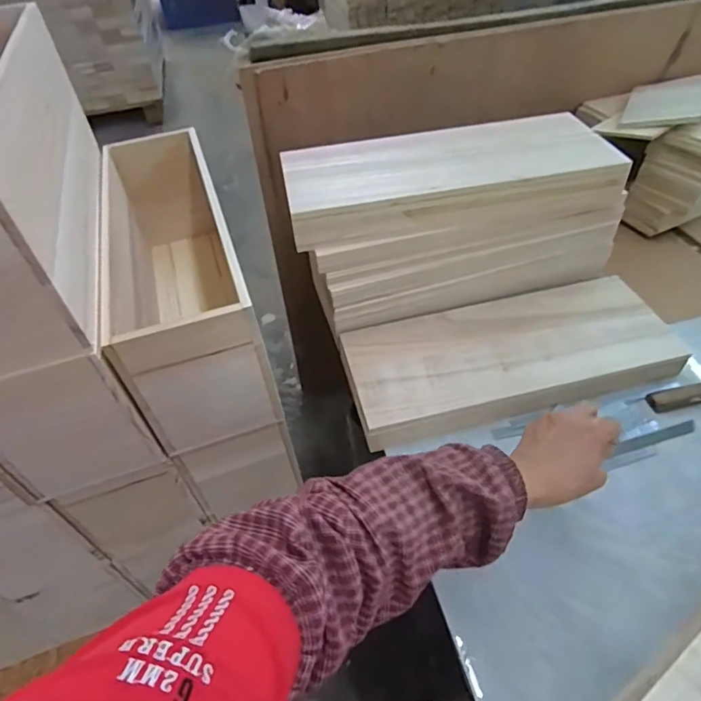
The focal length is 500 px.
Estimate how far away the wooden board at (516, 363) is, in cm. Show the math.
Edge pixels: (353, 398), (663, 321)
Physical size ~ 40.4 cm
Size in pixels = sqrt((663 - 353)**2 + (398 - 321)**2) = 319 px
Depth = focal length * physical size / size in pixels = 500 * 40.4 / 319 = 63.3 cm
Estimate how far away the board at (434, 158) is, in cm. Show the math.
Edge pixels: (285, 191), (610, 143)
Physical size ~ 40.3 cm
Size in pixels = sqrt((610 - 285)**2 + (191 - 143)**2) = 329 px
Depth = focal length * physical size / size in pixels = 500 * 40.3 / 329 = 61.2 cm
